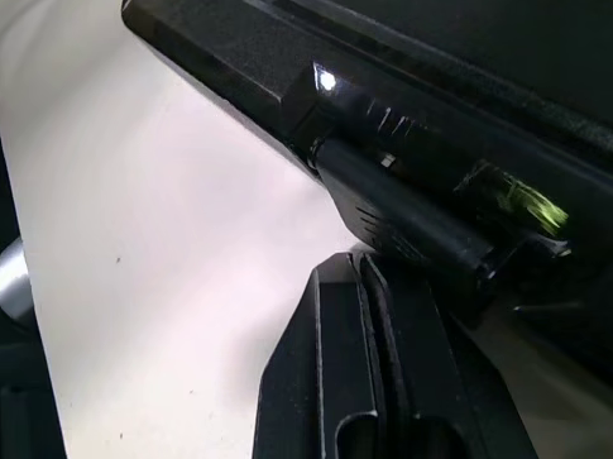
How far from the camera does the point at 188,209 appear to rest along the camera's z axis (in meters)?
0.13

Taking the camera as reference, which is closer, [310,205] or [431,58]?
[431,58]

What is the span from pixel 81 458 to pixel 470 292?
10.9 centimetres

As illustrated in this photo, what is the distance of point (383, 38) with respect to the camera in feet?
0.24

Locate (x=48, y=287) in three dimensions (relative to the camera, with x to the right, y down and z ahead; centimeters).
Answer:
(-8.0, 1.8, 15.2)

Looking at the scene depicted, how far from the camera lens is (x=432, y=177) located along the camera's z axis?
69 millimetres

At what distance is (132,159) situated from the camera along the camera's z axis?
15.3cm

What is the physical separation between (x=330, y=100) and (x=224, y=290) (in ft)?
0.20

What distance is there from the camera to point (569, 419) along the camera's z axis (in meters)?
0.08

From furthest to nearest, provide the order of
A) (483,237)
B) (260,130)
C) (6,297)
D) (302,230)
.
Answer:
(6,297) → (302,230) → (260,130) → (483,237)

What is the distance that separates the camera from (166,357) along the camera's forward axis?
0.399 ft

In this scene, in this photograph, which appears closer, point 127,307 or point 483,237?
point 483,237

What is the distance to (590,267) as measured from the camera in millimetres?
60

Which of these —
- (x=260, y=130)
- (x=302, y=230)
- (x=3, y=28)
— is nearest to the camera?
(x=260, y=130)

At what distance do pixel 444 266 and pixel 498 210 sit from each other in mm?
10

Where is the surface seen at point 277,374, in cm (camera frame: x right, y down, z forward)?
(-0.4, 1.9, 6.4)

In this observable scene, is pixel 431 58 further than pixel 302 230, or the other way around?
pixel 302 230

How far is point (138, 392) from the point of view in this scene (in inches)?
4.80

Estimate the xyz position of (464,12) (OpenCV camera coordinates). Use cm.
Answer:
(2.2, -3.0, 7.0)

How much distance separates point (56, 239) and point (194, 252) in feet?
0.20

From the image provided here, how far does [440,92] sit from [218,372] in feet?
0.26

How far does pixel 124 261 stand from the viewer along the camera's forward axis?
0.14 metres
